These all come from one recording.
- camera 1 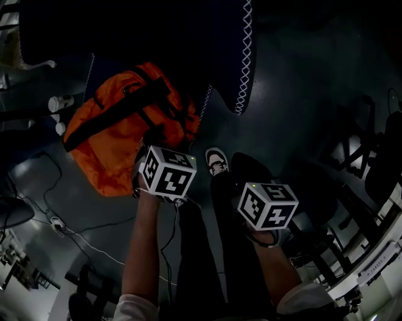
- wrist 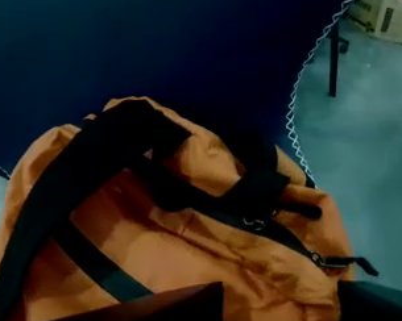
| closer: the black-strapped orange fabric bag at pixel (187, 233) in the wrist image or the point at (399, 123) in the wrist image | the black-strapped orange fabric bag at pixel (187, 233) in the wrist image |
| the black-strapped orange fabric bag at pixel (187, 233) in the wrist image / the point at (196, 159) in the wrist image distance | 42 mm |
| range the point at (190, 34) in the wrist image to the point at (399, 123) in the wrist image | 1077 mm |
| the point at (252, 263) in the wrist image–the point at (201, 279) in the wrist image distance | 30 mm |
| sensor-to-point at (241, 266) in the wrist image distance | 96 mm |
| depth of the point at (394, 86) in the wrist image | 812 mm |
